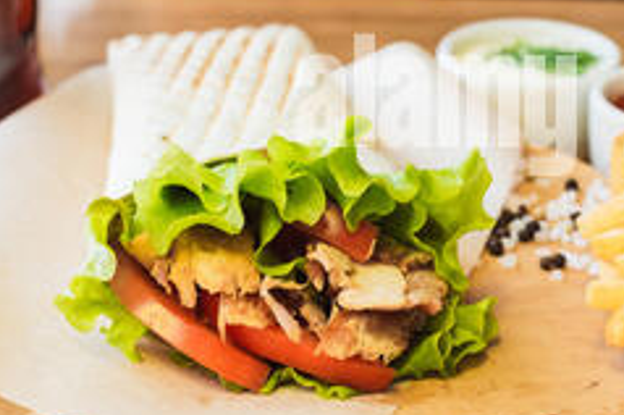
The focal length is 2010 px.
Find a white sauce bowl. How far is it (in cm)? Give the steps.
Pixel: (530, 85)
Edges: (444, 38), (585, 101)
Span in the image = √((585 − 444)² + (101 − 38)²) = 154 px
Actual span ≈ 5.6 cm
Depth = focal length × actual span / span in the image = 2010 × 5.6 / 154 = 73.1 cm
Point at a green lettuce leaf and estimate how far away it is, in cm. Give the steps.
Pixel: (284, 203)
Edges: (90, 224), (488, 224)
Span in the image = 488 − 90 = 398 px
Actual span ≈ 11.1 cm
Depth = focal length × actual span / span in the image = 2010 × 11.1 / 398 = 56.1 cm
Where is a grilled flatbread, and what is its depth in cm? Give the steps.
Pixel: (203, 93)
Edges: (114, 127), (315, 53)
Span in the image = √((315 − 114)² + (127 − 53)²) = 214 px
Actual span ≈ 7.3 cm
Depth = focal length × actual span / span in the image = 2010 × 7.3 / 214 = 68.6 cm
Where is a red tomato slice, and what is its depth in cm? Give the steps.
Pixel: (302, 353)
Edges: (200, 308), (386, 387)
Span in the image = √((386 − 200)² + (387 − 308)²) = 202 px
Actual span ≈ 5.7 cm
Depth = focal length × actual span / span in the image = 2010 × 5.7 / 202 = 56.7 cm
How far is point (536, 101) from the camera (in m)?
0.727
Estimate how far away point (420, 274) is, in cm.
57.6
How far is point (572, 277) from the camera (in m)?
0.633
